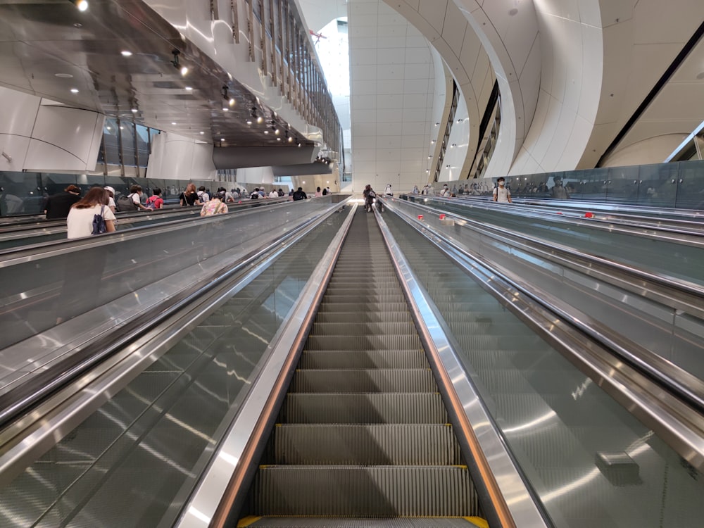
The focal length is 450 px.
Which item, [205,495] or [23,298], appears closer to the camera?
[205,495]

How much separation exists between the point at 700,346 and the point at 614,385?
0.34m

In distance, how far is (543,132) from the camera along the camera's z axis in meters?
16.4

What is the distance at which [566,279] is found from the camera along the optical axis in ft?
8.52

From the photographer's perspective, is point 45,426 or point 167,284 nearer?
point 45,426

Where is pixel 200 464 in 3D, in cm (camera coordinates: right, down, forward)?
(-74, 98, 221)

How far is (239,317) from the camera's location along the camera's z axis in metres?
3.01

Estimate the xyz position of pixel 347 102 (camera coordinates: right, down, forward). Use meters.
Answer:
(-0.66, -23.46, 65.75)

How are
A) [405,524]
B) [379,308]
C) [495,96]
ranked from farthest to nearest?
[495,96], [379,308], [405,524]

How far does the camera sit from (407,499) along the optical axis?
2.62 meters

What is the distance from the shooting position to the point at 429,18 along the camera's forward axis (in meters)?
18.8

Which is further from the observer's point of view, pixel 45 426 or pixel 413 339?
pixel 413 339

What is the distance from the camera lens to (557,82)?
15.3 meters

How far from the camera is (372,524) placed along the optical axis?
237 centimetres

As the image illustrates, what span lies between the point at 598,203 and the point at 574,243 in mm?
5633

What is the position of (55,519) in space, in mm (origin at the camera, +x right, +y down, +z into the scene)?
(-758, 654, 1157)

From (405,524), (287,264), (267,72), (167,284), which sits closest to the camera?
(405,524)

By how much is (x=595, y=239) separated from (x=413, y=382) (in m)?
2.16

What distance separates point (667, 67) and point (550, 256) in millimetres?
12077

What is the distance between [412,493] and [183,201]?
1083 cm

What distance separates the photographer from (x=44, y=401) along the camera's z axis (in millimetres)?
1251

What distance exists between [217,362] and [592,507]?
189cm

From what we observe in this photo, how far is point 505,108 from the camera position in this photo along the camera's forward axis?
19359 mm
